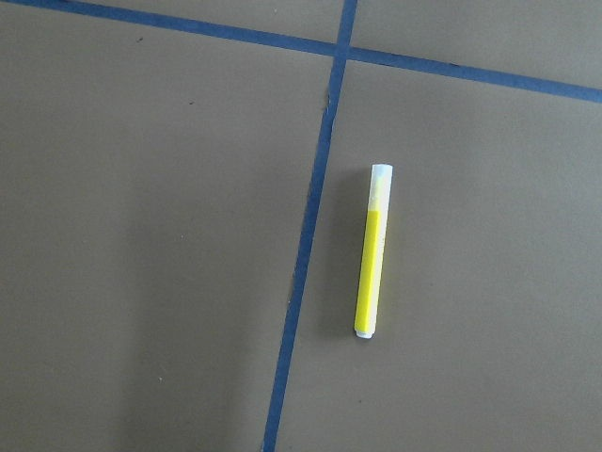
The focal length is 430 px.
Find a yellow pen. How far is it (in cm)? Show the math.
Position in the image: (369, 289)
Endpoints: (363, 337), (382, 164)
Apparent size = √((382 − 363)² + (337 − 164)²) = 174 px
Real size ≈ 13.2 cm
Distance from the camera = focal length × real size / apparent size = 430 × 13.2 / 174 = 32.6 cm
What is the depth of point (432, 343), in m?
0.340
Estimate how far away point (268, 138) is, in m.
0.343
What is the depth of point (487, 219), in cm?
33.9
